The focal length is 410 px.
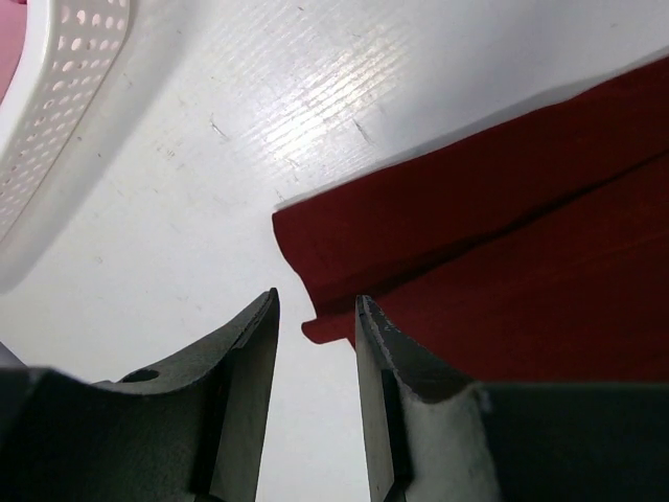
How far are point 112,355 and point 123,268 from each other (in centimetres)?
9.1

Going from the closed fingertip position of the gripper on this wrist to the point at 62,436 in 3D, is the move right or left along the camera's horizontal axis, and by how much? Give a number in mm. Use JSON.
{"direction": "left", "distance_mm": 20}

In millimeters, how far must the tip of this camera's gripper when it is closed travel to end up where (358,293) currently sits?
119

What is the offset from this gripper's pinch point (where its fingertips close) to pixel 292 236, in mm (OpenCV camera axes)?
(-19, -28, 105)

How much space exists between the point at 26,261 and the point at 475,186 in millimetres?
332

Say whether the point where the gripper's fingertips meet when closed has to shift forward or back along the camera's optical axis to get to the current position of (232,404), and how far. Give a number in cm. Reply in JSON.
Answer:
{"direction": "back", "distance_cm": 6.5}

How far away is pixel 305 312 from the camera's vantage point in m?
0.29

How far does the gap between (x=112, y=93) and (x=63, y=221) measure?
10.6cm

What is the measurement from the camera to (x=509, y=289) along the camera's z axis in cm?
24.6

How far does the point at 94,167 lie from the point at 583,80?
0.29m

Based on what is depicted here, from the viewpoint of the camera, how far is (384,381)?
0.07 metres

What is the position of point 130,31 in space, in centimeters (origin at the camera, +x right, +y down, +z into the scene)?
(-11.4, -12.4, 22.6)

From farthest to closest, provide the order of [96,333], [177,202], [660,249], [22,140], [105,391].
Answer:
[96,333]
[177,202]
[660,249]
[22,140]
[105,391]

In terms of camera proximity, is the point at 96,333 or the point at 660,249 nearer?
the point at 660,249

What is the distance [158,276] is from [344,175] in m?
0.16

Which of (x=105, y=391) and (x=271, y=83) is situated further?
(x=271, y=83)

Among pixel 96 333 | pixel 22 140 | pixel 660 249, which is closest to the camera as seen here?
pixel 22 140

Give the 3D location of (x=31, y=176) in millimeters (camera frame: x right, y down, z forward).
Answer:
(-184, -47, 247)

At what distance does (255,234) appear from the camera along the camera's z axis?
26.7 cm

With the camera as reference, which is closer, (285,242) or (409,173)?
(409,173)

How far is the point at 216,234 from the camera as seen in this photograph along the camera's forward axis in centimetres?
27.3

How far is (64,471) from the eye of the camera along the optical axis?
3.9 centimetres

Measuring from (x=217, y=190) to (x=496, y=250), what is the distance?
17.3 cm

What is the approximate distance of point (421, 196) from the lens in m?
0.23

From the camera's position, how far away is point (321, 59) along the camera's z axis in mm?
215

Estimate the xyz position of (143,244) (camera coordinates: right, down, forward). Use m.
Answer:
(-0.133, -0.007, 0.287)

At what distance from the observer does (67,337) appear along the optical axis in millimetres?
343
